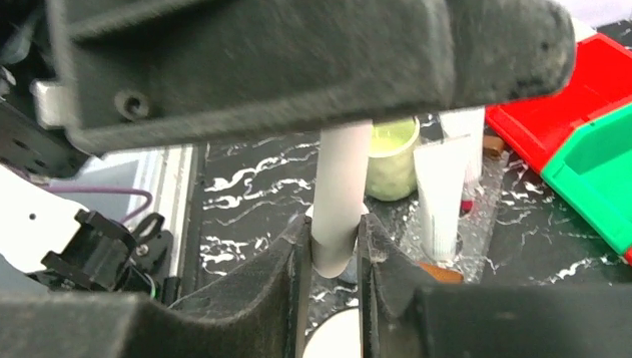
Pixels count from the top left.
Q: Tell me: point (625, 192) or point (254, 220), which is nearer the camera?
A: Point (625, 192).
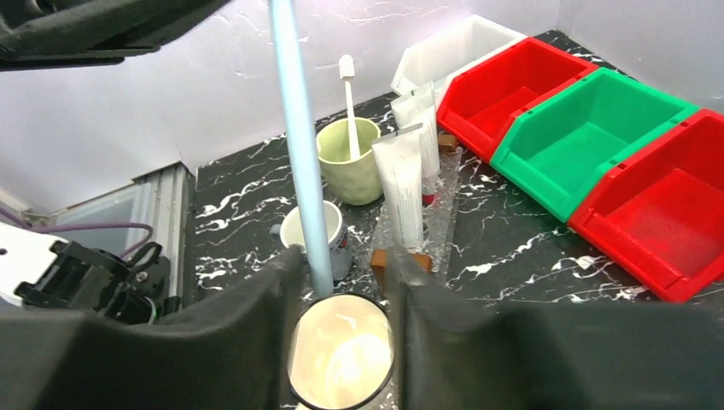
Q: Tell me: point (130, 158) or point (624, 181), which is nearer the camera?
A: Point (624, 181).
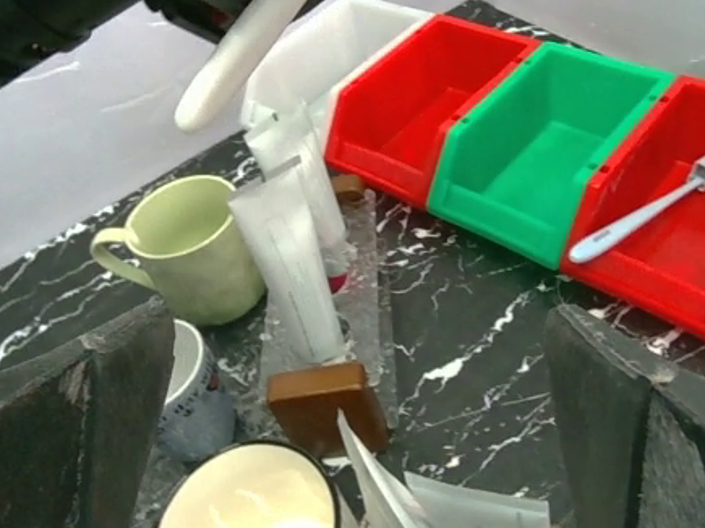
Q: Tell me: point (670, 410) or point (252, 4), which is nearer the camera?
A: Point (670, 410).
